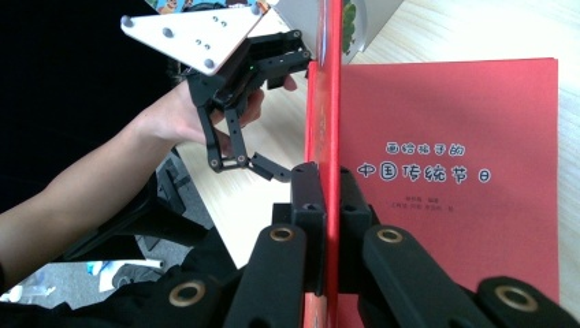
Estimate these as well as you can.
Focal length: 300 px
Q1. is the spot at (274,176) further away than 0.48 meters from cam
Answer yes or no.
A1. no

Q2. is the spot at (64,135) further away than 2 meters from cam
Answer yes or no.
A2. no

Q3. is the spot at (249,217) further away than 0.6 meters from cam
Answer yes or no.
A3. no

